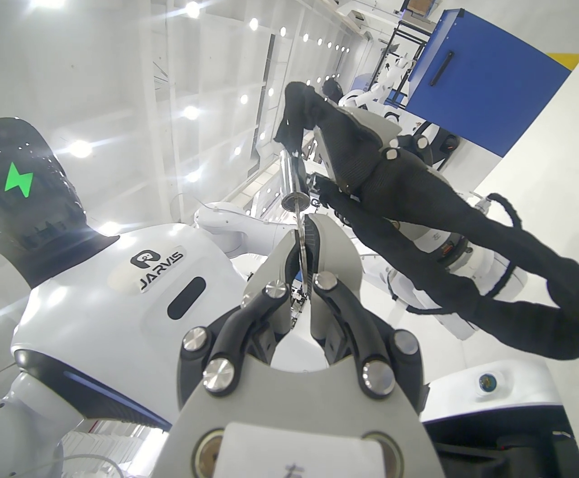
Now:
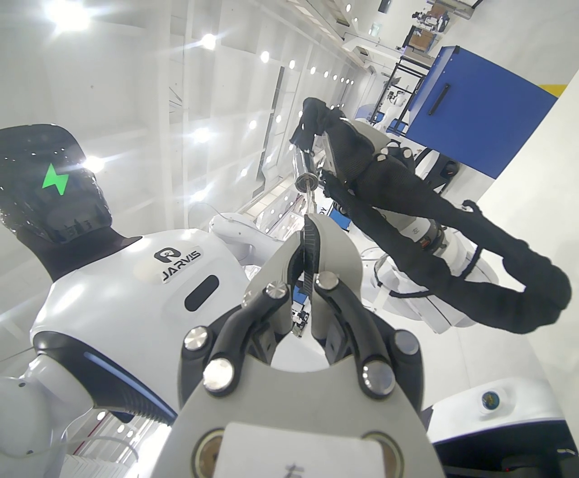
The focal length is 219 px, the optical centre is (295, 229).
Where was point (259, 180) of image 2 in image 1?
[254, 158]
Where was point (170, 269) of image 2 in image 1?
[148, 275]
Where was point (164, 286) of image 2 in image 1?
[143, 296]
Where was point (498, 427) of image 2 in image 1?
[494, 408]
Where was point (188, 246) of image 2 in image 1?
[169, 247]
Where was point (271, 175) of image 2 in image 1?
[266, 153]
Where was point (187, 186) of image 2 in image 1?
[179, 167]
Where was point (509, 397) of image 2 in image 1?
[506, 380]
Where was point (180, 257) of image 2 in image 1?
[160, 260]
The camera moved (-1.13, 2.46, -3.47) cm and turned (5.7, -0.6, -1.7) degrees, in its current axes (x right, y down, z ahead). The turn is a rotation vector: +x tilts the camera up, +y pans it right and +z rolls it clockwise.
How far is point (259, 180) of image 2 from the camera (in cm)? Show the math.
In image 1: (254, 158)
Lens distortion: small
Corrected for the turn = (254, 158) rotated by (-5.7, 0.6, 1.7) degrees = (259, 180)
Shift in x = 259 − 259 = 0 px, too small to triangulate
Depth ≈ 593.4 cm
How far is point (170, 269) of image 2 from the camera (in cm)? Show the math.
In image 1: (148, 275)
Lens distortion: too large to triangulate
Depth ≈ 31.0 cm
